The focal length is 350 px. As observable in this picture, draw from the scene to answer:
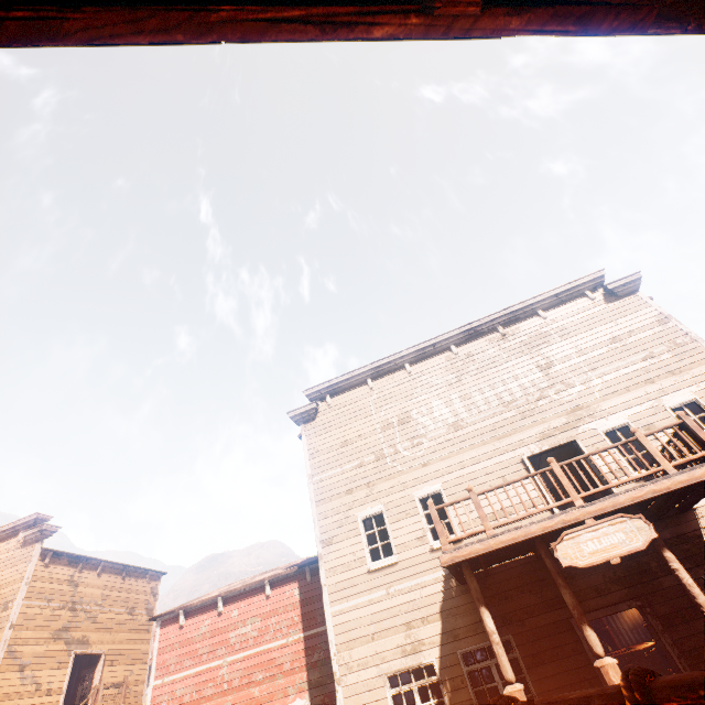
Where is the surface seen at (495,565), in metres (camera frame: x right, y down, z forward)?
(3.91, 5.85, 9.67)

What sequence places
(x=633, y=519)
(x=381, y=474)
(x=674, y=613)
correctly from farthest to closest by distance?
(x=381, y=474) > (x=674, y=613) > (x=633, y=519)

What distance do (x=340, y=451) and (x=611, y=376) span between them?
9661 mm

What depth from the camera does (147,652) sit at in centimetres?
1961

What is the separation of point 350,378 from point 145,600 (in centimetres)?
1902

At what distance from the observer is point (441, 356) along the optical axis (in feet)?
47.5

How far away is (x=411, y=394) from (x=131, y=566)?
64.8 ft

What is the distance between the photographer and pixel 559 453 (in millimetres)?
13180

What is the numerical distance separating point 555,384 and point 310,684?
42.8ft

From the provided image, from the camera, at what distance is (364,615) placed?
32.7ft

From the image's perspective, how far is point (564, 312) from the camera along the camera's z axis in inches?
542

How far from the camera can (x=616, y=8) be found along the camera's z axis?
0.81 metres

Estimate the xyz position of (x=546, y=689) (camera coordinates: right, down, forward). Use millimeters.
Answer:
(4402, 7619, 7980)

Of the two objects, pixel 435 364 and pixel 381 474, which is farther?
pixel 435 364

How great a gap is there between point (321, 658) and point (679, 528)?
37.9 ft

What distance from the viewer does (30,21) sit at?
0.64 metres

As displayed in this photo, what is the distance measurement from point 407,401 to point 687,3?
12938mm

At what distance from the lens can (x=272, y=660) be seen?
41.1ft

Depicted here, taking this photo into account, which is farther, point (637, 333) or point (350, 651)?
point (637, 333)

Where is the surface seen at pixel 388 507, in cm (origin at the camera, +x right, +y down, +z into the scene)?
(117, 507, 1154)

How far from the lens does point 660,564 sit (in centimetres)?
859

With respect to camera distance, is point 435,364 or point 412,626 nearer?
point 412,626

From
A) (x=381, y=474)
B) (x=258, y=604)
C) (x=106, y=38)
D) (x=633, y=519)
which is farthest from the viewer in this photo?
(x=258, y=604)
